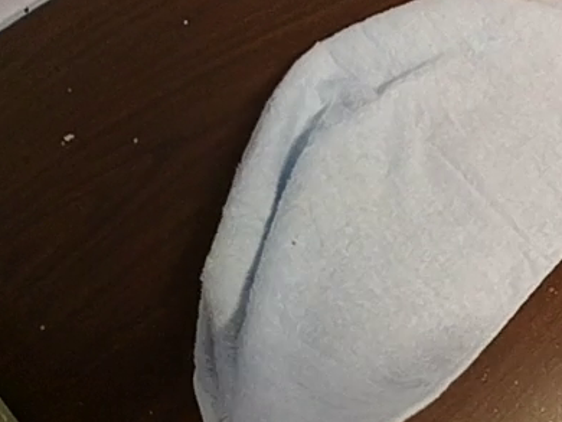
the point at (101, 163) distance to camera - 32.7 centimetres
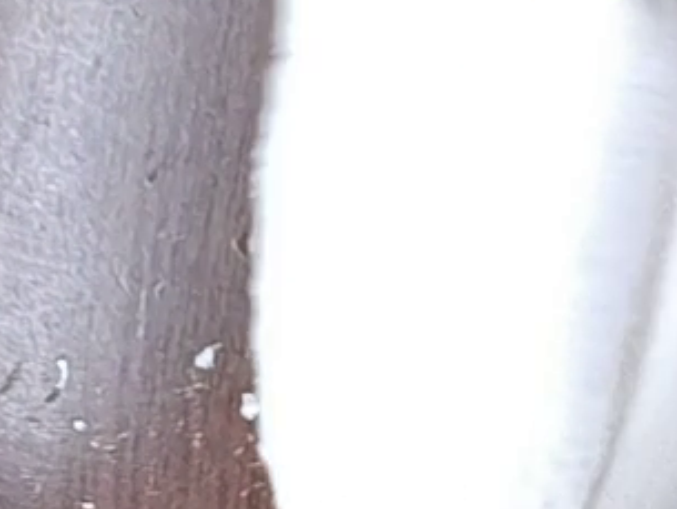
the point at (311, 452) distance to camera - 11.0 centimetres
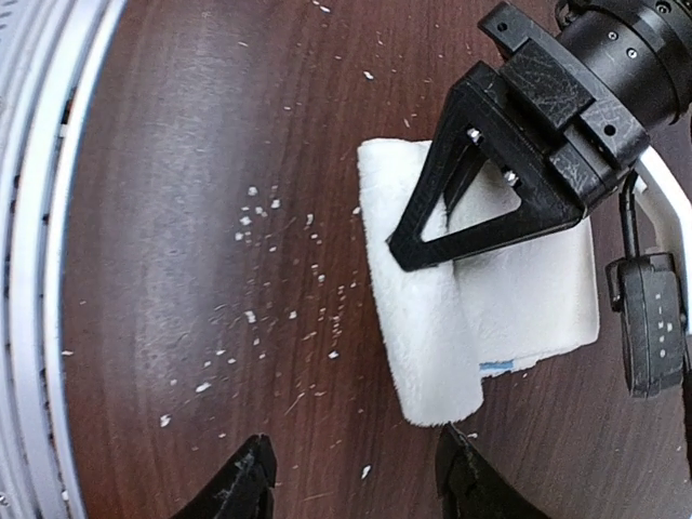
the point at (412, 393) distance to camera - 14.9 centimetres
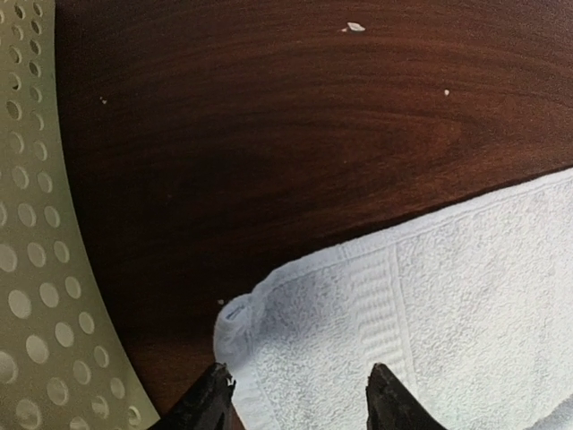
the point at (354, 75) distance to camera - 12.4 centimetres
